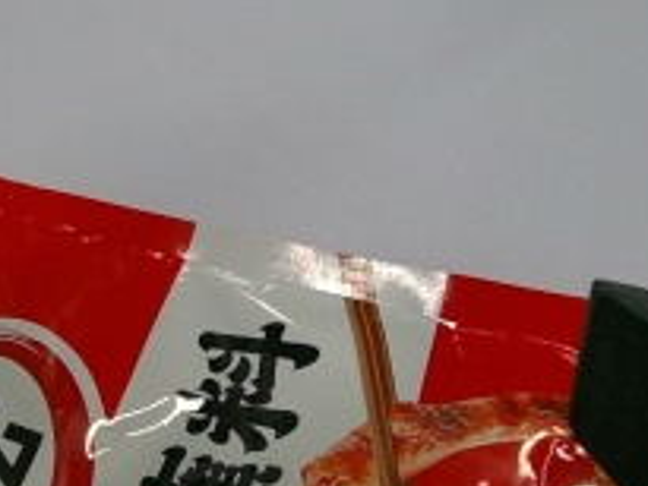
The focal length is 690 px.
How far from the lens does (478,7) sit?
0.22 meters

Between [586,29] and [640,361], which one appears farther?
[586,29]

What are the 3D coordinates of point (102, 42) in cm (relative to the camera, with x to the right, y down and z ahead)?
(-7.0, -6.3, 21.0)

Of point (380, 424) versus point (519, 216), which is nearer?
point (380, 424)

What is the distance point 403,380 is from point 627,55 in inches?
4.89

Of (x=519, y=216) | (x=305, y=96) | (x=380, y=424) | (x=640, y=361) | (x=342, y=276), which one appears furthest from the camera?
(x=305, y=96)

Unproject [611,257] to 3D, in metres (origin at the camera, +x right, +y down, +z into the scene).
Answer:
(0.063, 0.003, 0.167)

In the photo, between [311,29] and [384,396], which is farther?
[311,29]

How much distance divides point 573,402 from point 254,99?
0.13 metres

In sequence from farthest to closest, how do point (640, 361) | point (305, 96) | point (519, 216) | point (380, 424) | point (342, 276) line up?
1. point (305, 96)
2. point (519, 216)
3. point (342, 276)
4. point (380, 424)
5. point (640, 361)

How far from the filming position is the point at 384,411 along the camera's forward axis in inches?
5.05

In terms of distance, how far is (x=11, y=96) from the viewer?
196 millimetres

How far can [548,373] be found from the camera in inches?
5.29

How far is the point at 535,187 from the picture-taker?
0.584 feet

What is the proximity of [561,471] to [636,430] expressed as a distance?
1.41 inches

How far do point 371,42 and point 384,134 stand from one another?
0.121 ft

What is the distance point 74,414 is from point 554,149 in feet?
0.44

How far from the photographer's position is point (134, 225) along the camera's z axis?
0.16 m

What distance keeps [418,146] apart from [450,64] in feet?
0.11

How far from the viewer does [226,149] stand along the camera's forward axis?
0.18 meters

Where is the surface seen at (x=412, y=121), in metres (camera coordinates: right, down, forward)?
(0.022, -0.032, 0.191)

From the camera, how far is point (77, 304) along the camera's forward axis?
0.487 ft

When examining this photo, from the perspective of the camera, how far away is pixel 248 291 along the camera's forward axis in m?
0.15
